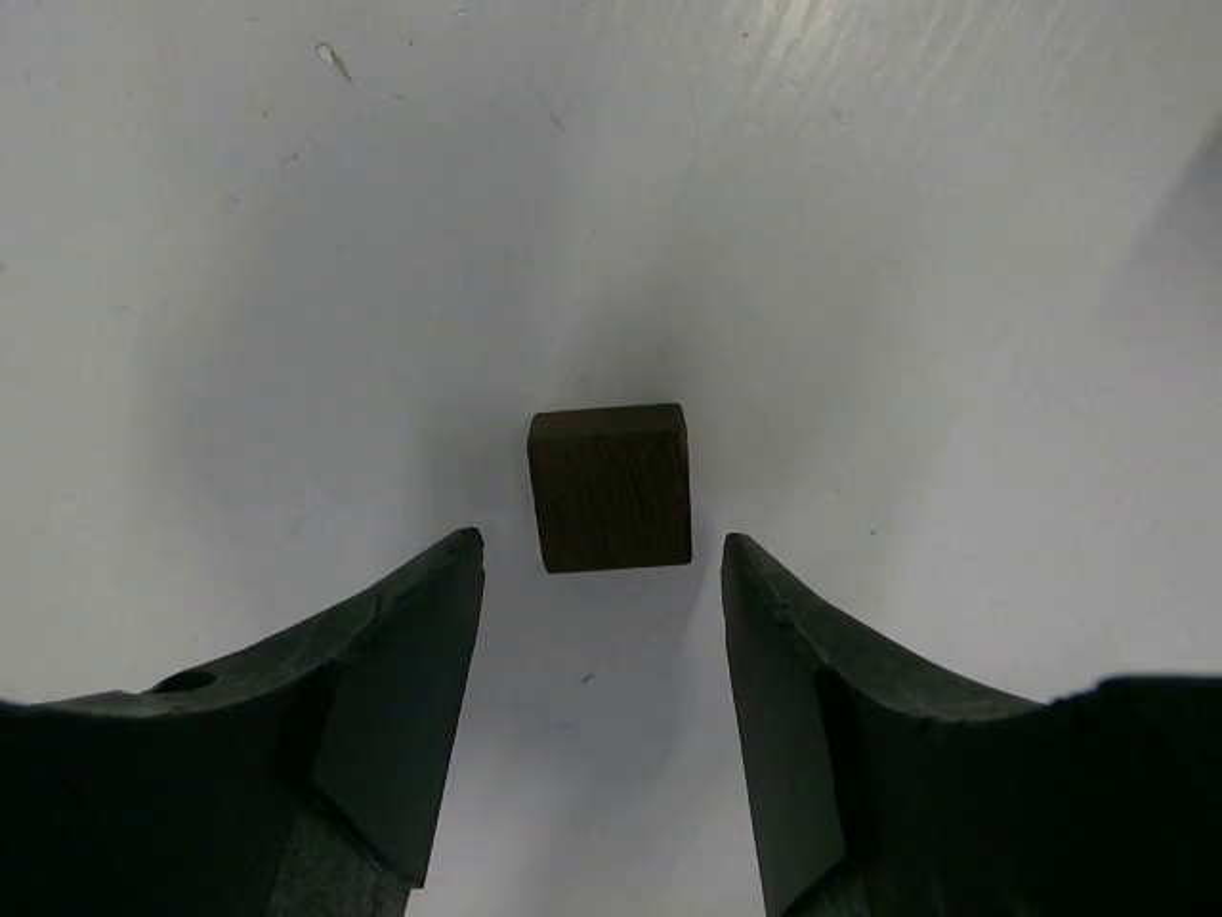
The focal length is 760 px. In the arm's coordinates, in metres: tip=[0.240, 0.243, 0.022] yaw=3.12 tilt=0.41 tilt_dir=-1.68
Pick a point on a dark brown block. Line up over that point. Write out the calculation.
Dark brown block: at (608, 467)
Where the gripper would land: (599, 547)
Offset right in the image: about 0.003 m
Offset up in the image: about 0.019 m
Image right, in the arm's axes = (cos(yaw), sin(yaw)) = (cos(3.12), sin(3.12)) = (-1.000, 0.022)
Image up, in the arm's axes = (-sin(yaw), cos(yaw)) = (-0.022, -1.000)
Move = offset right * image right + offset up * image up = 0.003 * (-1.000, 0.022) + 0.019 * (-0.022, -1.000) = (-0.003, -0.019) m
Target = tip + move = (0.240, 0.243) + (-0.003, -0.019) = (0.237, 0.224) m
Length of the move = sqrt((-0.003)^2 + (-0.019)^2) = 0.019 m
Lined up before moving (within 0.02 m)? 0.019 < 0.02, so yes
